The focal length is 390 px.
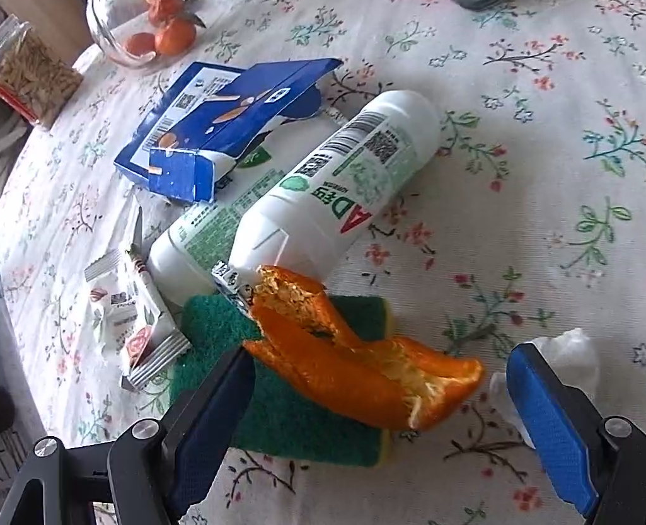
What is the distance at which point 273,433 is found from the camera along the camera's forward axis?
124 millimetres

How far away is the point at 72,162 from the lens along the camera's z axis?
297 mm

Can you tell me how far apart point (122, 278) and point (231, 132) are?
112 mm

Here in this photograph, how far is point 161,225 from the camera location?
0.713 ft

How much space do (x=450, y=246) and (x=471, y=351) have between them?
0.045 m

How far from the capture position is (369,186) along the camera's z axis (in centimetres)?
13.6

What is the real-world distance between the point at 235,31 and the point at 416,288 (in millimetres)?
258

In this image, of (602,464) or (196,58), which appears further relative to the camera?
(196,58)

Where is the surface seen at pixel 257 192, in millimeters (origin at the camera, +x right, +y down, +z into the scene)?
(-28, -29, 163)

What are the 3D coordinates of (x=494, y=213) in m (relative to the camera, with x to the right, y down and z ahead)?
(0.073, -0.021, 0.153)

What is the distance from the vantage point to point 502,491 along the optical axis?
0.113 m

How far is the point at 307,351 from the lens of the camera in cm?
10.6

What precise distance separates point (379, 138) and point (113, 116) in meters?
0.278

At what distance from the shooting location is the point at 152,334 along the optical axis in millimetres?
150

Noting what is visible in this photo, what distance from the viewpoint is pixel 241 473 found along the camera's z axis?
0.150 meters

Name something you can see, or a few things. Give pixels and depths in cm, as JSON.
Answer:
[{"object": "blue snack box", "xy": [229, 120], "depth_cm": 16.8}, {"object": "green sponge", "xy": [285, 397], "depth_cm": 12.6}, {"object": "orange peel", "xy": [361, 359], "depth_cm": 10.7}, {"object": "white drink bottle", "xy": [342, 189], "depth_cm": 13.1}, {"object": "nut wrapper", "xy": [140, 309], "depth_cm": 17.4}, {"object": "crumpled white tissue", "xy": [563, 359], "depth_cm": 10.9}]

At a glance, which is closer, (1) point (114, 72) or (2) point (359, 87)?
(2) point (359, 87)

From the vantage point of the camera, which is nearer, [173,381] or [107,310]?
[173,381]
